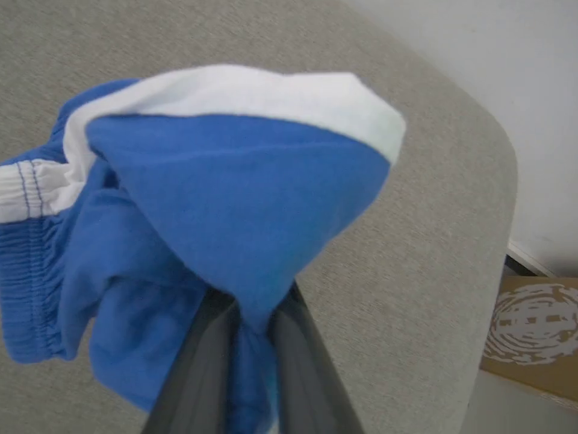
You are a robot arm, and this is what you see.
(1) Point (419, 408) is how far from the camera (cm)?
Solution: That's 24.1 centimeters.
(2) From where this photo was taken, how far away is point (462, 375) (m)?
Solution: Roughly 0.262 meters from the viewpoint.
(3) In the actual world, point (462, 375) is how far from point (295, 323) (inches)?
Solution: 10.3 inches
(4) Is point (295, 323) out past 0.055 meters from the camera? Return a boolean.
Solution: True
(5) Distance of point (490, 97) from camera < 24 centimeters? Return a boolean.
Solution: False
